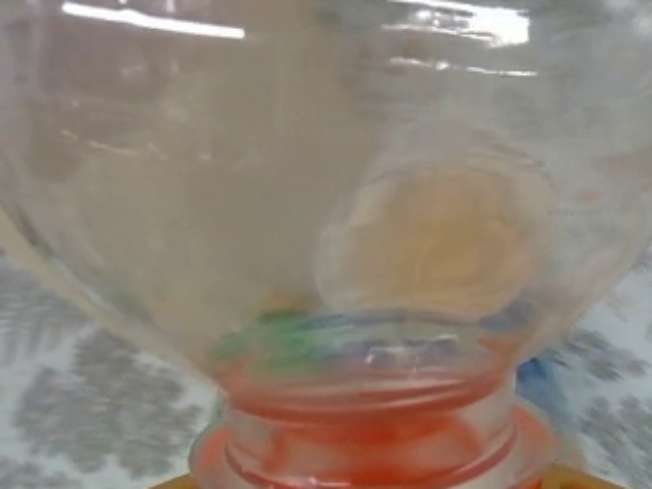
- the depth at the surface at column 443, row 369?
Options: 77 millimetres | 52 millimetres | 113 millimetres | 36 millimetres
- 52 millimetres
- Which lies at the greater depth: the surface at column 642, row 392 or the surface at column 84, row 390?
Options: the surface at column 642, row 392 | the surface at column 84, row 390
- the surface at column 84, row 390
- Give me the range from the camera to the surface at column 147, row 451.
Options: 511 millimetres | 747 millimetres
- 511 millimetres
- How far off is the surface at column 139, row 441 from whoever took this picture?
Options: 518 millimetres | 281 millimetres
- 518 millimetres
